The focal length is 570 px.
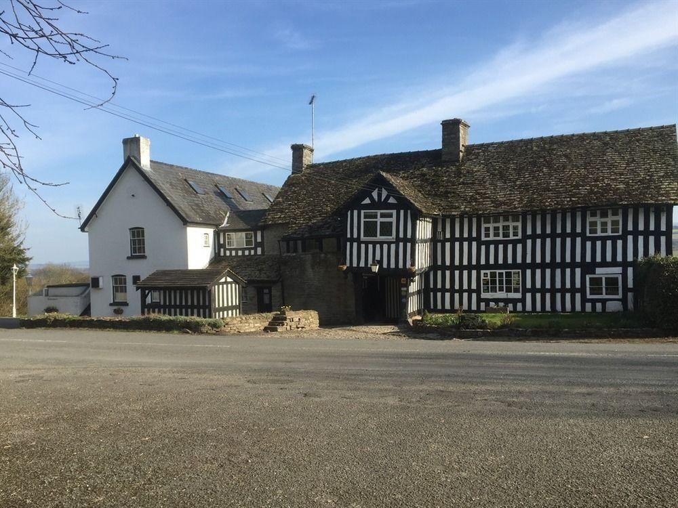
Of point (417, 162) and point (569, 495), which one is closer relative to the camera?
point (569, 495)

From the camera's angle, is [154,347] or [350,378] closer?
[350,378]

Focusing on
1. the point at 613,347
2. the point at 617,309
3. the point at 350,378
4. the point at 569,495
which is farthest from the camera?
the point at 617,309

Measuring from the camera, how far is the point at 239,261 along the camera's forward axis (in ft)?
98.7

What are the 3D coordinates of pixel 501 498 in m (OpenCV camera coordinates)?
(1.39, 2.09, 4.91)

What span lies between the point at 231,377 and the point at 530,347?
336 inches

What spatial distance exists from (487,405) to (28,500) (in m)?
5.69

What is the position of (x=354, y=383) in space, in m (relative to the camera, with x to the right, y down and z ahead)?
(0.26, 2.24, 9.95)

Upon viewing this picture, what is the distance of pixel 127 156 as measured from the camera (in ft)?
101

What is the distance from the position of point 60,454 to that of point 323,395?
12.6 ft

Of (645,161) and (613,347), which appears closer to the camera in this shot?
(613,347)

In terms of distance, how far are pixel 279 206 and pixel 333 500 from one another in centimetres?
2597

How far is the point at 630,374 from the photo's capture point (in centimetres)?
1028

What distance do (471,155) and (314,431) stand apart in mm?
23969

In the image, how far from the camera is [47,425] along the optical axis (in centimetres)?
739

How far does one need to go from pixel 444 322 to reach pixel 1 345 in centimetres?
1475

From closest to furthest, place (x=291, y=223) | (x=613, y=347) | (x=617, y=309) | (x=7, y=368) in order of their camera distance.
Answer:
(x=7, y=368)
(x=613, y=347)
(x=617, y=309)
(x=291, y=223)

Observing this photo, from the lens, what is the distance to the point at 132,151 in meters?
30.8

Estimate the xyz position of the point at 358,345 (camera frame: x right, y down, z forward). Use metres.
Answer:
(0.58, 2.72, 17.14)

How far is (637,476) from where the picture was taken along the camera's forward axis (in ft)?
17.4

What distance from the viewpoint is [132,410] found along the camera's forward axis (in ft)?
26.7

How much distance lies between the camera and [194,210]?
30500 mm

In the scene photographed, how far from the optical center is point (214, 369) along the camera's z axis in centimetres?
1195
